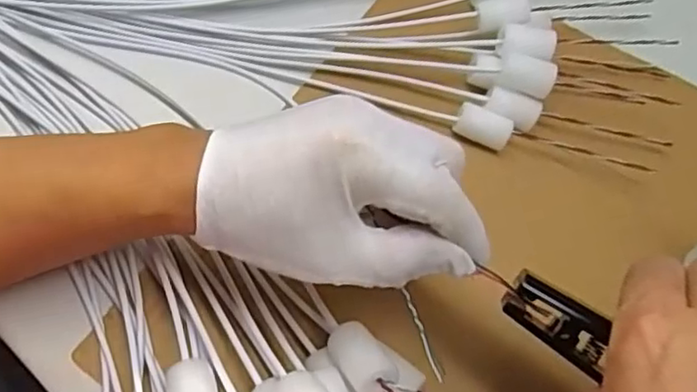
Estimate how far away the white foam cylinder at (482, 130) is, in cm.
39.8
